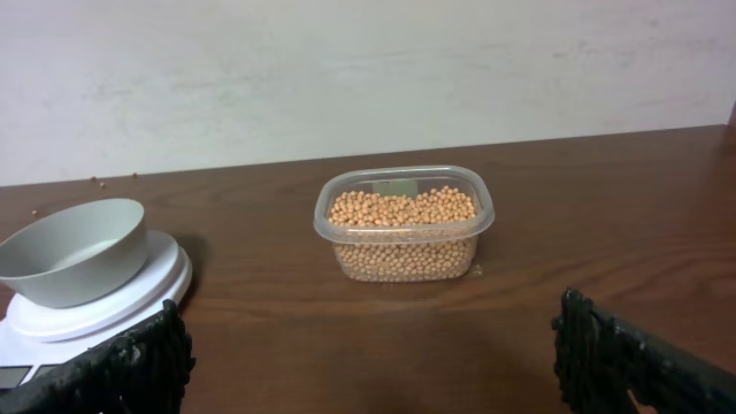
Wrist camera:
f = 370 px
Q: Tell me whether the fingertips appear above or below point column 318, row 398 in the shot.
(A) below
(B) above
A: (B)
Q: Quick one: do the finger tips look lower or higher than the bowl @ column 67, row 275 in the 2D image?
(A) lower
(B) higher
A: (A)
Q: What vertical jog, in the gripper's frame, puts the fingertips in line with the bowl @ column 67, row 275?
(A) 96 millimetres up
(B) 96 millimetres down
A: (B)
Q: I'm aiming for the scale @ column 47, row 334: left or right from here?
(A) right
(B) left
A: (B)
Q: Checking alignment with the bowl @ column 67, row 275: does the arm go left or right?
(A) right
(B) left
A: (B)
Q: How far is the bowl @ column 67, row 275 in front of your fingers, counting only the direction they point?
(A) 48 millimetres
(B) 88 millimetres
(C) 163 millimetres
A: (C)
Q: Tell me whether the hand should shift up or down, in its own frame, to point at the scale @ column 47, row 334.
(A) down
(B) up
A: (A)
